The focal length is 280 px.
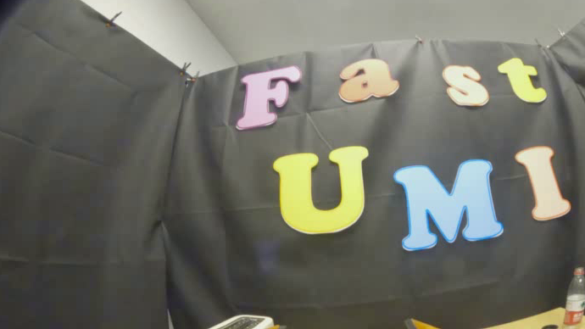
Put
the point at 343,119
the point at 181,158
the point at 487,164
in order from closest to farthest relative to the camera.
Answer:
1. the point at 487,164
2. the point at 343,119
3. the point at 181,158

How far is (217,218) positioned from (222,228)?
0.163ft

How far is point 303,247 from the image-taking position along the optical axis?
897 mm

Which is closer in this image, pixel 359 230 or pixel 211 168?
pixel 359 230

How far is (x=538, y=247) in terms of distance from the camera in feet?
1.99

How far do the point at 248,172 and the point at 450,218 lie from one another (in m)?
0.77

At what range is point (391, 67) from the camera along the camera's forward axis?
1076mm

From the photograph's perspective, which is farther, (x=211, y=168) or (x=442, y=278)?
(x=211, y=168)

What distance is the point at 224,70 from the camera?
137.6 cm

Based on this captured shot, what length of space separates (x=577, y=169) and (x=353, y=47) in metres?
1.19

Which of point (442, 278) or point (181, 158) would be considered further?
point (181, 158)

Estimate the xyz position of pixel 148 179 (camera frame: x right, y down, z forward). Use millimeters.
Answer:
(-610, 52, 1028)

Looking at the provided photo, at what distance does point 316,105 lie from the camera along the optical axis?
1100mm

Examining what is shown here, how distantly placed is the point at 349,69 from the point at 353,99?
7.26 inches

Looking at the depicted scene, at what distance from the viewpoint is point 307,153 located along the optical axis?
1021 millimetres

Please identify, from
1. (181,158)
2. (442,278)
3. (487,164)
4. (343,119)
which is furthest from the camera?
(181,158)

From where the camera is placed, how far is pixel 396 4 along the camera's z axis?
5.982ft

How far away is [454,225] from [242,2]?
245.7 centimetres

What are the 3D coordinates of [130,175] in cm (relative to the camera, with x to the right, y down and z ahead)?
(-65.7, 3.0, 94.8)

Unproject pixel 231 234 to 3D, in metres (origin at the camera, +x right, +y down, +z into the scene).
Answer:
(-0.241, 0.291, 0.980)

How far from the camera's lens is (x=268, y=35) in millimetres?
2340

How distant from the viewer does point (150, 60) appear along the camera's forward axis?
1.16 metres

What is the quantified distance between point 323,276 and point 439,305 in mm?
422
